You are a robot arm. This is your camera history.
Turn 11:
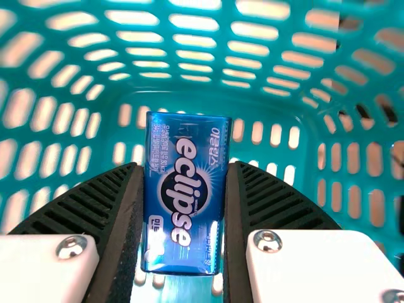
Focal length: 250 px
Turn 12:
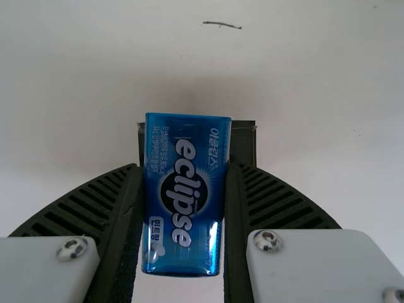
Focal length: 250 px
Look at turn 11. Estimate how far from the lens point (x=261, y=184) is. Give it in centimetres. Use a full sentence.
Looking through the camera, point (x=261, y=184) is about 10.4 centimeters away.
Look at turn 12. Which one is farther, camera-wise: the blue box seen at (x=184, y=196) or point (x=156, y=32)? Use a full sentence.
As for the blue box seen at (x=184, y=196) and point (x=156, y=32), the farther away is point (x=156, y=32).
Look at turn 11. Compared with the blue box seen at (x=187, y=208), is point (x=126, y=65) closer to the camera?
no
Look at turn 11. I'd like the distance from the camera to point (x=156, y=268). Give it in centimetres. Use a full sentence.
In camera coordinates, point (x=156, y=268) has a depth of 11.3 centimeters.
